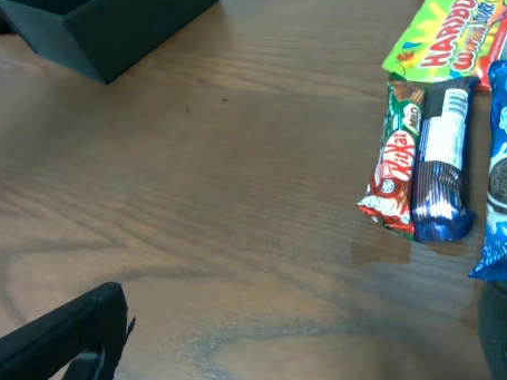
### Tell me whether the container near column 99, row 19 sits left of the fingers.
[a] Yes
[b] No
a

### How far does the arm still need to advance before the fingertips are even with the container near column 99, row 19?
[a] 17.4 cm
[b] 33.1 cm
b

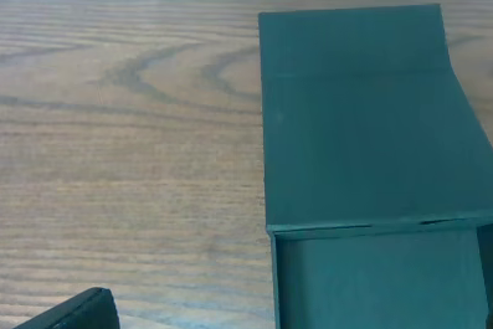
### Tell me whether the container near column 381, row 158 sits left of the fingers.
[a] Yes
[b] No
b

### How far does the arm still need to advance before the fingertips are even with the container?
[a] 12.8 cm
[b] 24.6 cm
b

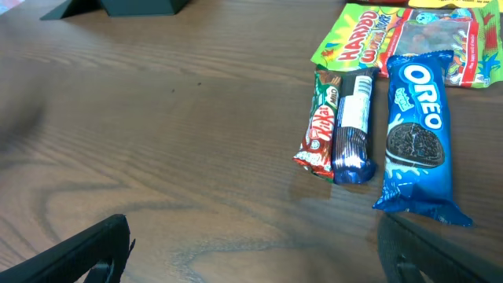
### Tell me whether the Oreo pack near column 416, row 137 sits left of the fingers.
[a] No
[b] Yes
a

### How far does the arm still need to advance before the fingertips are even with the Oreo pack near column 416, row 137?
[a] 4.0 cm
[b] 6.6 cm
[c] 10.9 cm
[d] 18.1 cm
c

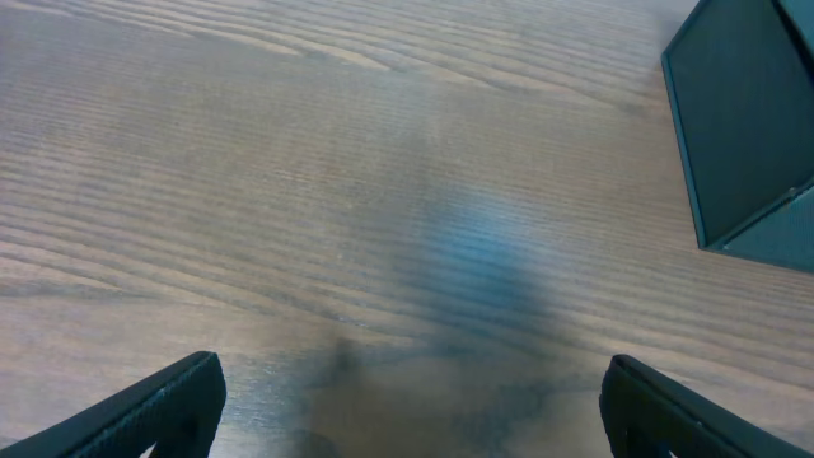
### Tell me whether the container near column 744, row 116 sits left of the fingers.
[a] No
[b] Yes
a

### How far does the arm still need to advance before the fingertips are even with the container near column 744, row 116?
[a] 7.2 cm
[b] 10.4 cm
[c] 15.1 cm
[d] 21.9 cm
c

